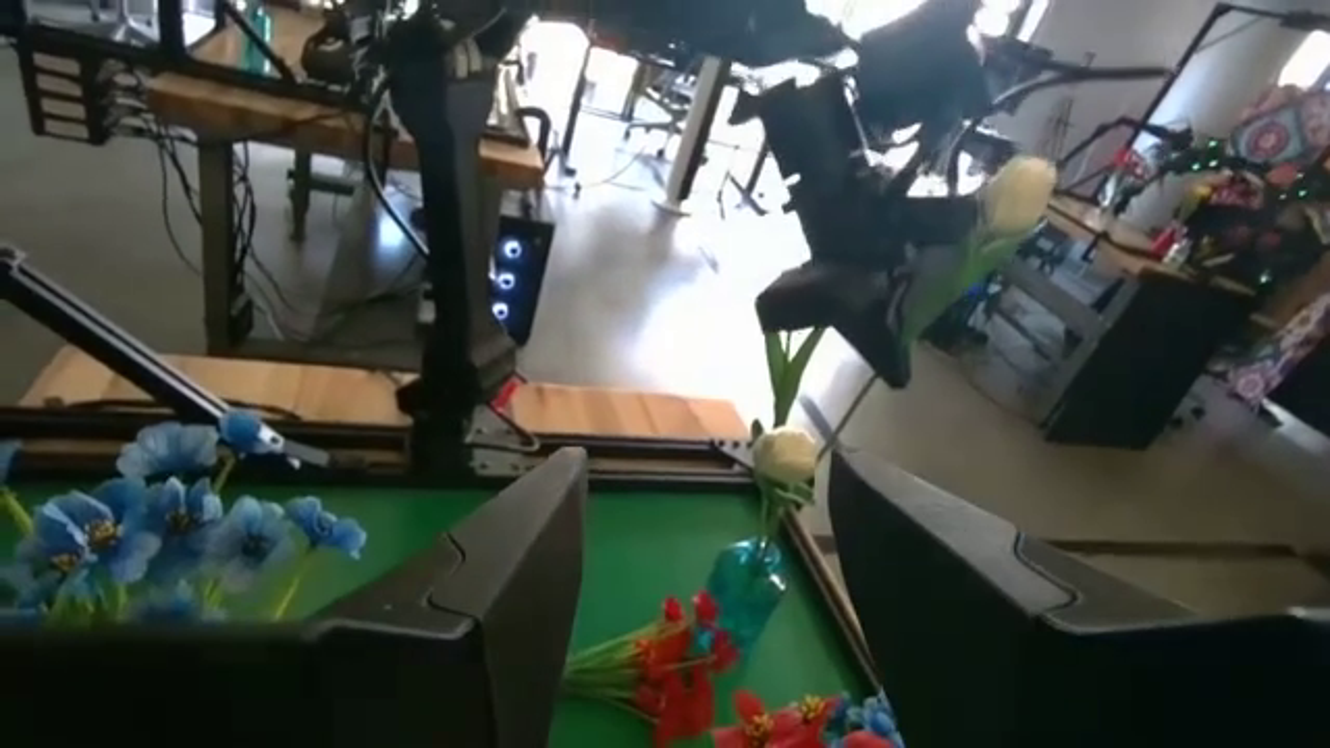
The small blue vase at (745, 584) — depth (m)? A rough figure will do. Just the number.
0.57
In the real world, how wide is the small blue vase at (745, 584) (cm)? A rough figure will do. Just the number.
6
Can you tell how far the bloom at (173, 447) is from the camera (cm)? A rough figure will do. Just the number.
27
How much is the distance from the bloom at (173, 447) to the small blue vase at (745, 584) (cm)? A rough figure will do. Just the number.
43
